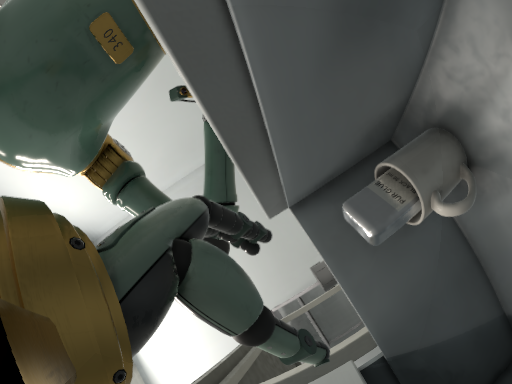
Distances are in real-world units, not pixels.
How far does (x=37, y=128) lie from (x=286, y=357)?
29.2cm

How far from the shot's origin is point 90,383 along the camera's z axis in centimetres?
2.4

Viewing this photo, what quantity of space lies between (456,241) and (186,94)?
1.414ft

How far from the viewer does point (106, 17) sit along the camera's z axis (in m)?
0.15

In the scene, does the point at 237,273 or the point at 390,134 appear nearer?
the point at 237,273

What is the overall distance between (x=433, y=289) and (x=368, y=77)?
0.903ft

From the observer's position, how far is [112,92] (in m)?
0.22

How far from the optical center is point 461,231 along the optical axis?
251 millimetres

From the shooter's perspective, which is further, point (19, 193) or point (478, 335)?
point (19, 193)

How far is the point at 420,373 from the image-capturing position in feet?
0.64

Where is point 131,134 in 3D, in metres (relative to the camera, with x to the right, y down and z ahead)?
(-1.160, -0.536, 1.966)

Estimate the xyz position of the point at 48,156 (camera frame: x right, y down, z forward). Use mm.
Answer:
(-252, -43, 209)

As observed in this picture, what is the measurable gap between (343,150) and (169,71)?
6.162 ft

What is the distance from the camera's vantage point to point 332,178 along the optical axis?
0.32 m

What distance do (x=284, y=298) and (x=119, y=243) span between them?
235.5cm

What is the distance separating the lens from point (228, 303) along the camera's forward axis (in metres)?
0.07

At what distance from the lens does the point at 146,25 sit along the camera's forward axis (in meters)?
0.20

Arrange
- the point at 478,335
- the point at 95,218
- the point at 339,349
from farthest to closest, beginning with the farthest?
1. the point at 95,218
2. the point at 339,349
3. the point at 478,335

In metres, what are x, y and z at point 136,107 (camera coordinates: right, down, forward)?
(-1.024, -0.724, 1.775)

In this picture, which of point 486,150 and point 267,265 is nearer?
point 486,150

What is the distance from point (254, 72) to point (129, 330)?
0.12 m

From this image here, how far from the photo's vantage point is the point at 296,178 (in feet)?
0.83

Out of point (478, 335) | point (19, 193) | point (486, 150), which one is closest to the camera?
point (486, 150)
